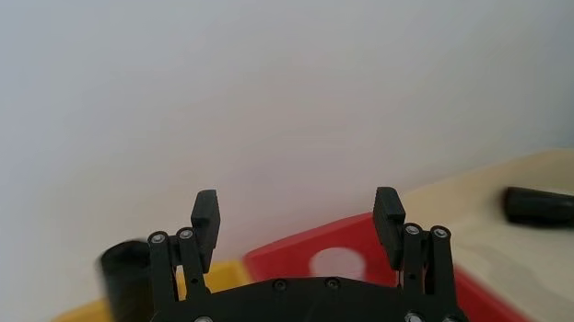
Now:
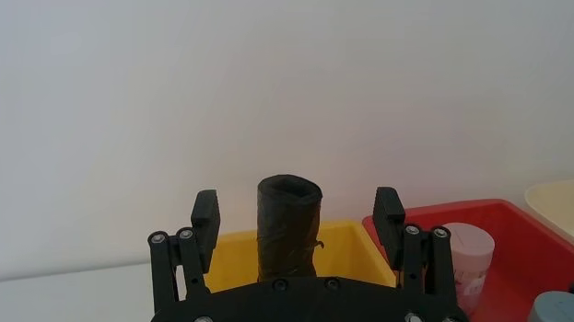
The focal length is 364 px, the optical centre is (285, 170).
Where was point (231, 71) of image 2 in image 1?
[75, 116]
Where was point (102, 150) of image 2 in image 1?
out of view
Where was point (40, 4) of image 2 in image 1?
out of view
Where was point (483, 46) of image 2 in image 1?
[344, 68]
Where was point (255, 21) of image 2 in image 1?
[95, 60]
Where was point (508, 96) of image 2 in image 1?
[374, 111]
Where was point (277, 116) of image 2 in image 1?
[139, 158]
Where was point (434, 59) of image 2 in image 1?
[298, 84]
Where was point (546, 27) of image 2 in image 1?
[398, 46]
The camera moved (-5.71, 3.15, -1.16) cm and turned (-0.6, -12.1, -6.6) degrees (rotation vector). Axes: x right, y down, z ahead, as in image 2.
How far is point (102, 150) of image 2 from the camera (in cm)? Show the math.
Same point in image 1: out of view, so can't triangulate
Depth ≈ 39.0 cm
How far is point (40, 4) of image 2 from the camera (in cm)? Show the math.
Same point in image 1: out of view, so can't triangulate
Depth ≈ 32.5 cm
